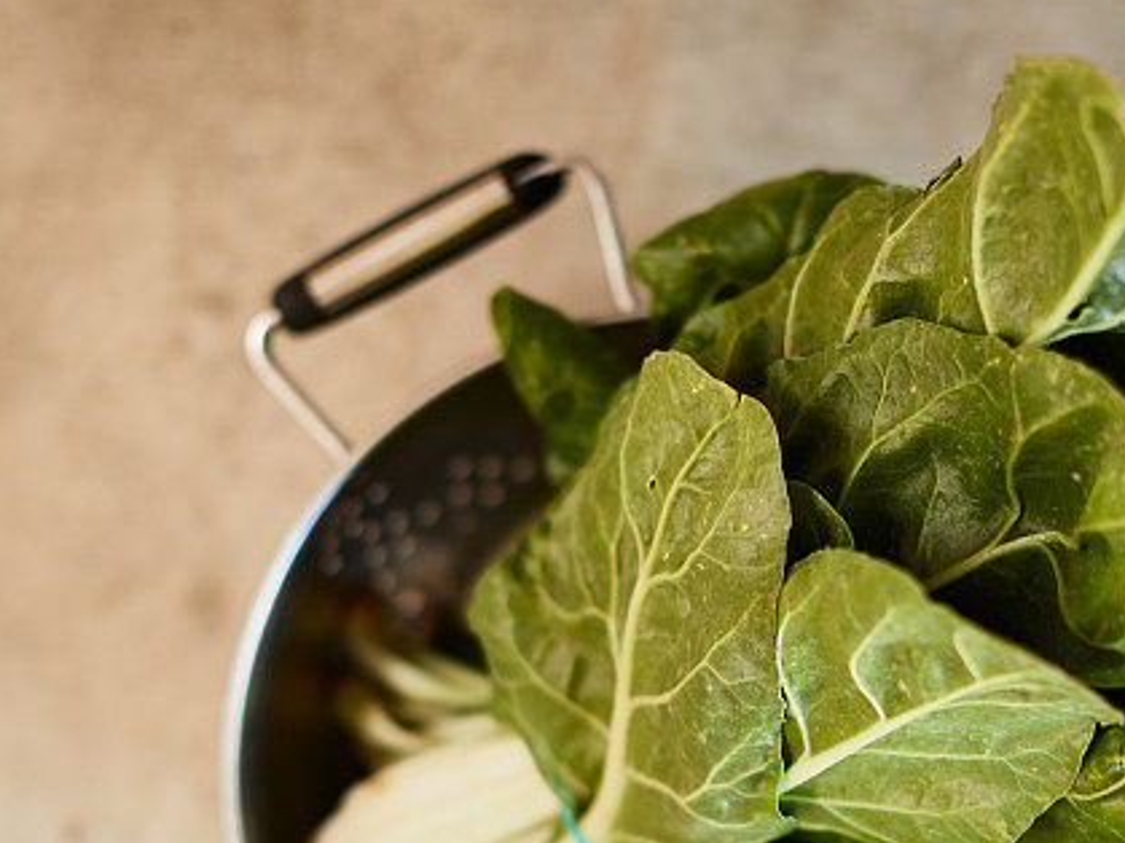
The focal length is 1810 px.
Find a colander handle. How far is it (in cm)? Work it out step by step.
Pixel: (420, 259)
Endpoints: (248, 358), (594, 170)
Size in the image = √((594 − 248)² + (358 − 170)²) = 394 px
True size ≈ 11.7 cm
Distance from the camera = focal length × true size ÷ size in the image = 1810 × 11.7 ÷ 394 = 53.7 cm
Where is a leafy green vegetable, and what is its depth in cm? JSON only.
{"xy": [951, 600], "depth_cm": 40.0}
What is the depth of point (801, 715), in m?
0.399
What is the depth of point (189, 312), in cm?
62.3
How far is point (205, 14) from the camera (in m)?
0.625
